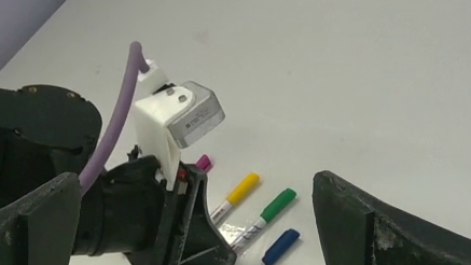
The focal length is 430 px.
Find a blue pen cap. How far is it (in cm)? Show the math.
Location: (279, 248)
Endpoints: (264, 263), (296, 231)
Size in the image = sqrt((296 - 264)^2 + (263 - 231)^2) = 45 px
Real size: about 4.3 cm
Distance = focal length * real size / size in the image = 430 * 4.3 / 45 = 41.1 cm
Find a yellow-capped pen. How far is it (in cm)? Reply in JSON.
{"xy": [250, 181], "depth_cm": 44.4}
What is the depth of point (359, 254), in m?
0.107
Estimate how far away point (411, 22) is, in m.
0.524
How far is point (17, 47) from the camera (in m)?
0.836
